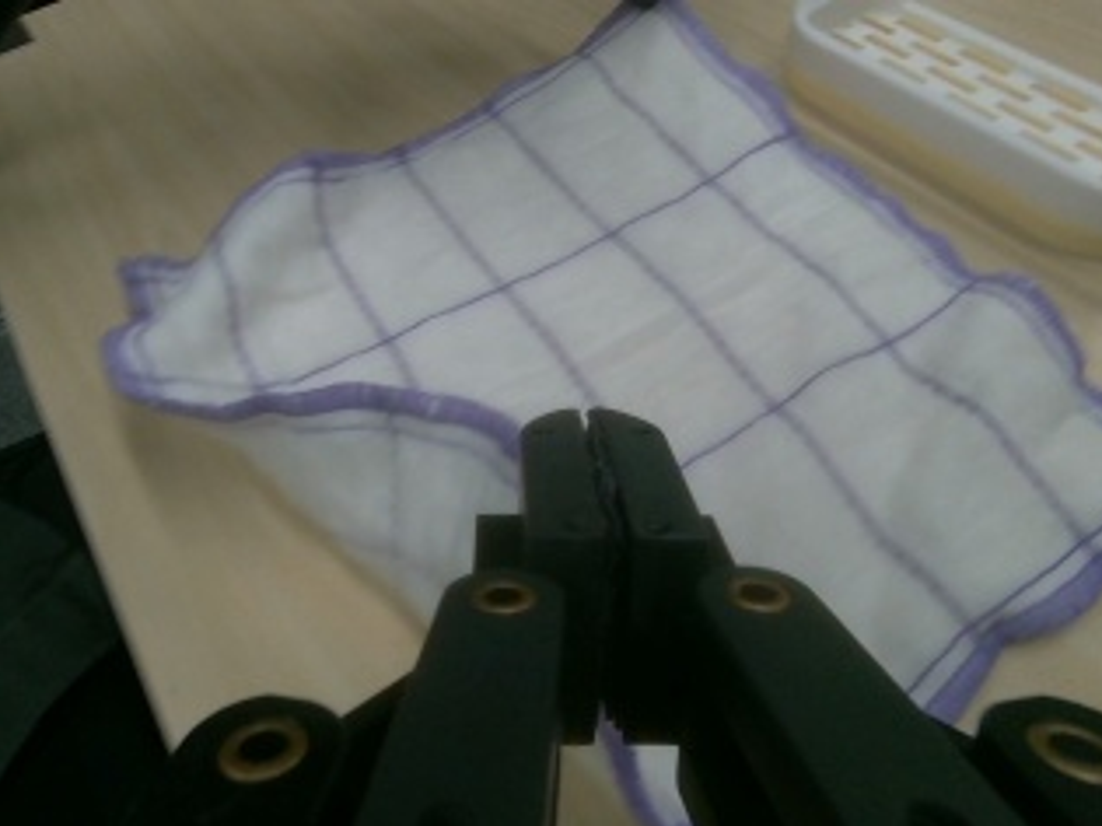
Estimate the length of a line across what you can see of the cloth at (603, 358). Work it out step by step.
Real size ~ 27.4 cm
Edge pixels: (348, 154), (988, 665)
Apparent size = sqrt((988 - 348)**2 + (665 - 154)**2) = 819 px
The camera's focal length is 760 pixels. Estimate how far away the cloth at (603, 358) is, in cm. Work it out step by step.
Depth = focal length * real size / apparent size = 760 * 27.4 / 819 = 25.4 cm
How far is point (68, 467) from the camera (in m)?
0.234
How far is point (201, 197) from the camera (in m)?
0.303
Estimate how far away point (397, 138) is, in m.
0.314
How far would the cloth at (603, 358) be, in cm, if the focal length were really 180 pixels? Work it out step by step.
Depth = focal length * real size / apparent size = 180 * 27.4 / 819 = 6.0 cm
